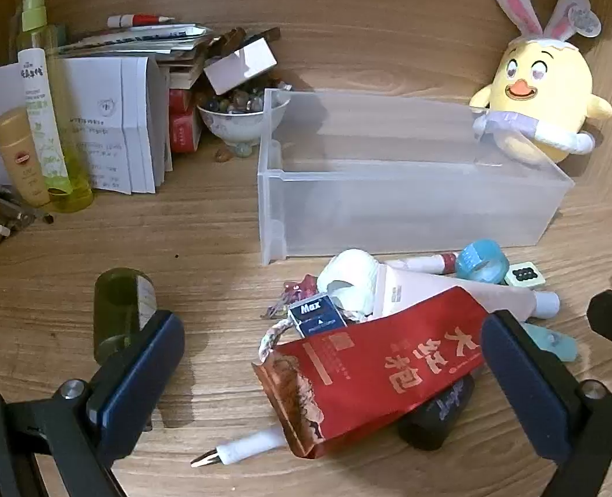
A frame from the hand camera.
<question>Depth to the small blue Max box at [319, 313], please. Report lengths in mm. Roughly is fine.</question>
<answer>Somewhere near 214 millimeters.</answer>
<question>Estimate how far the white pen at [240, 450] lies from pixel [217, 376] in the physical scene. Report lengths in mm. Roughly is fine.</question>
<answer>I'd say 50 millimeters.</answer>
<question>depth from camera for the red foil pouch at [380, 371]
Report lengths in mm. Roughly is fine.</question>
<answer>Its depth is about 165 millimeters.</answer>
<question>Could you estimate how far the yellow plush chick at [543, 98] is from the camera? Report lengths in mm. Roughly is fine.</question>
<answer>The camera is 330 millimeters from the yellow plush chick at [543, 98].</answer>
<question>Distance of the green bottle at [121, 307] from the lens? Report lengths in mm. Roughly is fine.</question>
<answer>Estimated at 170 millimeters.</answer>
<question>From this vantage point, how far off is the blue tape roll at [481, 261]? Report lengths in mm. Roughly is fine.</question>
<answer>Roughly 227 millimeters from the viewpoint.</answer>
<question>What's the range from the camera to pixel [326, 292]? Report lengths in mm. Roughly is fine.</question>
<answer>224 millimeters.</answer>
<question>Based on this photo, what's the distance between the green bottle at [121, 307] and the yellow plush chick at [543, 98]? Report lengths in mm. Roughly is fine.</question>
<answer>The distance is about 462 millimeters.</answer>
